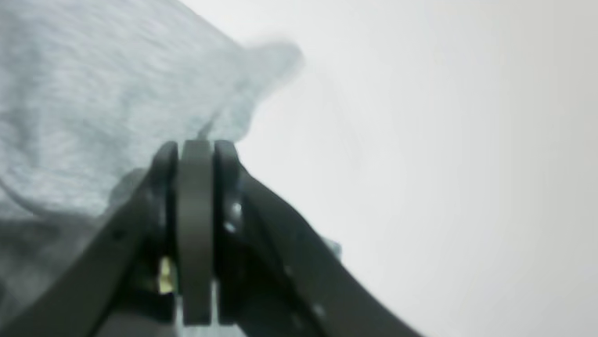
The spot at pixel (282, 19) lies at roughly 20.6 cm from the camera.
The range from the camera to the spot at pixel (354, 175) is 22.4 cm.
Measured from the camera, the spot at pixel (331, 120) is 21.9 cm away.
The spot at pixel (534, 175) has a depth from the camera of 28.1 cm.
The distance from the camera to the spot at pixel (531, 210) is 28.0 cm.
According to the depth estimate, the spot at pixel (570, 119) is 29.4 cm from the camera.
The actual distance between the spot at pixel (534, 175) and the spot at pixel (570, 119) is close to 4.6 cm.
